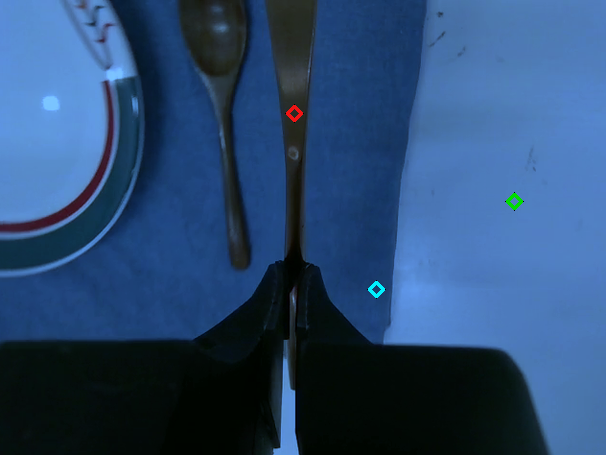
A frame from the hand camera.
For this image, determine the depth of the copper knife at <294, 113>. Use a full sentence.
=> The distance from the camera to the copper knife at <294, 113> is 11.3 cm.
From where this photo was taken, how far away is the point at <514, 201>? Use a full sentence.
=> The point at <514, 201> lies at roughly 22.0 cm from the camera.
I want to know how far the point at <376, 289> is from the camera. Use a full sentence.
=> The depth of the point at <376, 289> is 23.6 cm.
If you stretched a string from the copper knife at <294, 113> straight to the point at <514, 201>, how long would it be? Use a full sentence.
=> From the copper knife at <294, 113> to the point at <514, 201> it is 16.8 cm.
